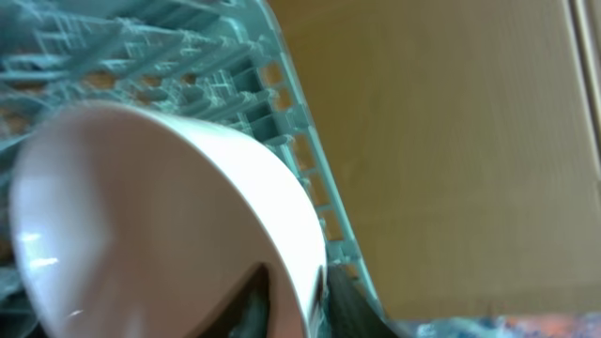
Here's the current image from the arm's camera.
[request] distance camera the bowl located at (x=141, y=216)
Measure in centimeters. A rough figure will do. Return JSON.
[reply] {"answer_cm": 13}
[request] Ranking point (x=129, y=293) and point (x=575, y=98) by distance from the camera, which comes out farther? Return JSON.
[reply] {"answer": "point (x=575, y=98)"}
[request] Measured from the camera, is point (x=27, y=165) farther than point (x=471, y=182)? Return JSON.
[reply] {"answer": false}
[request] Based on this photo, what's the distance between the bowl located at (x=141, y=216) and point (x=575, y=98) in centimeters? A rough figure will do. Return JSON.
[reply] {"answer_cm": 55}
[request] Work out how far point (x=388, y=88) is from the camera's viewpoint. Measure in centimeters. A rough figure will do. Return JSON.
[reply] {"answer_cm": 50}
